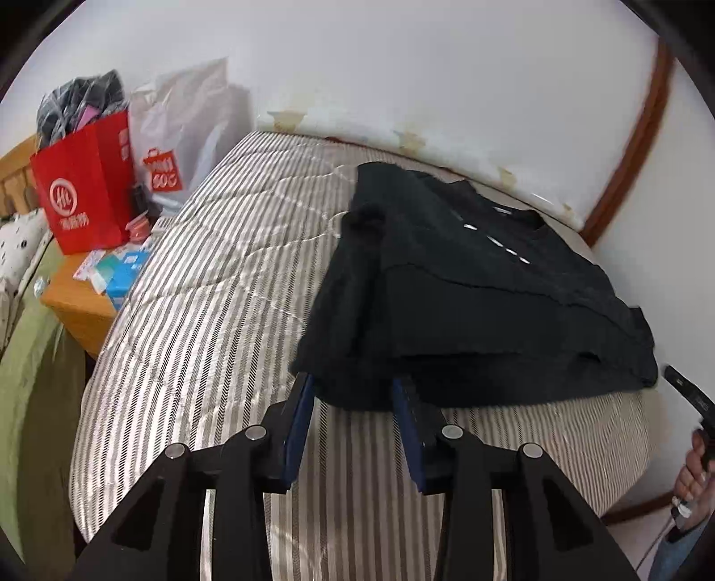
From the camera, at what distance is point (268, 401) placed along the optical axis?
0.156 metres

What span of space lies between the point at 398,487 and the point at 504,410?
106 millimetres

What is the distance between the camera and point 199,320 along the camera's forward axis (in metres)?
0.178

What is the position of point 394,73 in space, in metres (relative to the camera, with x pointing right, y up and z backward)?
(0.077, 0.445, -0.376)

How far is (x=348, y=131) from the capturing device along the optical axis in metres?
0.455

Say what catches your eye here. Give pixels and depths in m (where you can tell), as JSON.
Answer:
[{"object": "white wall", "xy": [402, 81], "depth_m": 0.386}, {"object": "black T-shirt", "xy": [469, 303]}, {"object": "red paper bag", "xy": [85, 183]}, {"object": "white plastic bag", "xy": [187, 134], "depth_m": 0.350}, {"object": "striped mattress", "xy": [215, 313], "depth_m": 0.186}, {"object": "wooden bedside table", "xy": [81, 309]}]

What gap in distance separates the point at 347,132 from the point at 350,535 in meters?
0.577

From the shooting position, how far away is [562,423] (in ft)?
0.592

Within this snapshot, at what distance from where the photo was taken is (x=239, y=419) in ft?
0.473

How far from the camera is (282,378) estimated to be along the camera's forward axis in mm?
168

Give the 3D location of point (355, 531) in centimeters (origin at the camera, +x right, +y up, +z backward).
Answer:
(0.1, -12.4, -11.6)

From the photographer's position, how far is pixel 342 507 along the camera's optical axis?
0.125 metres

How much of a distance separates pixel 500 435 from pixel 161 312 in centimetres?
27.1

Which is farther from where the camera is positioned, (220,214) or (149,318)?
(220,214)

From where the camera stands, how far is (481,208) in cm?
38.8

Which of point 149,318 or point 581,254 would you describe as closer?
point 149,318

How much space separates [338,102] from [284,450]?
22.42 inches

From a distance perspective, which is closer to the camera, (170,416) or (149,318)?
(170,416)
